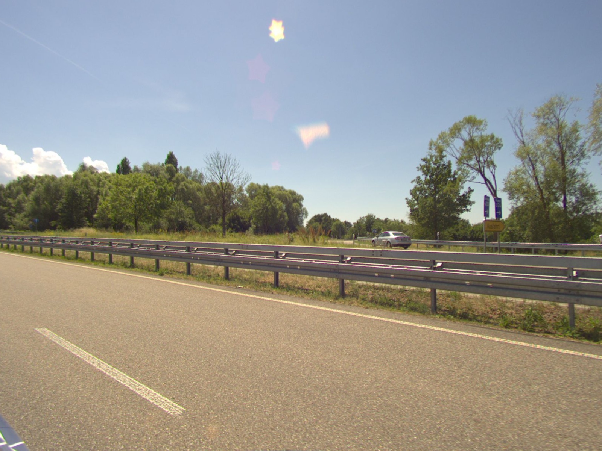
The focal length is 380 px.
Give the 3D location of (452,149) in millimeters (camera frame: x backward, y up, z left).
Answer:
(-28965, 5605, -11443)

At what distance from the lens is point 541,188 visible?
2589cm

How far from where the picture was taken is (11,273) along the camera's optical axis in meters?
11.7

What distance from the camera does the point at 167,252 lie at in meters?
12.2

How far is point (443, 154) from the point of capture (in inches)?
1364

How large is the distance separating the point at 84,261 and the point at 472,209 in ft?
100

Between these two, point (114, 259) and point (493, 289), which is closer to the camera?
point (493, 289)

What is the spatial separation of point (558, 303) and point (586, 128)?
62.7 ft

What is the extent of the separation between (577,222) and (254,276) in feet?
77.3

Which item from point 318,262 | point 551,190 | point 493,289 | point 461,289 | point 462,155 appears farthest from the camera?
point 462,155

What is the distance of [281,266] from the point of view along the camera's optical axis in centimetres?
883

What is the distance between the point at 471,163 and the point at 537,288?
2926 centimetres

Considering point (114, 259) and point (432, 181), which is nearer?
point (114, 259)

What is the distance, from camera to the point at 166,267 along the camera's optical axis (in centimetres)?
1333

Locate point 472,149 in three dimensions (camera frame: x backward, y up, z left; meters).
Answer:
(-30.47, 5.92, -13.60)

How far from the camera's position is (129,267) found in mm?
13399

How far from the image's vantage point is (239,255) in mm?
9815

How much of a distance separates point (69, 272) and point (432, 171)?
3177 centimetres

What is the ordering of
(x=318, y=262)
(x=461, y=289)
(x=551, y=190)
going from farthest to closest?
1. (x=551, y=190)
2. (x=318, y=262)
3. (x=461, y=289)

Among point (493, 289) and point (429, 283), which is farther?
point (429, 283)

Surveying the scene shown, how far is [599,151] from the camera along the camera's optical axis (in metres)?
20.7

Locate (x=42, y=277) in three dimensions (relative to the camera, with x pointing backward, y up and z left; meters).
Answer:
(-10.58, -1.49, 7.51)

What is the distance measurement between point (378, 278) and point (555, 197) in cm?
2354
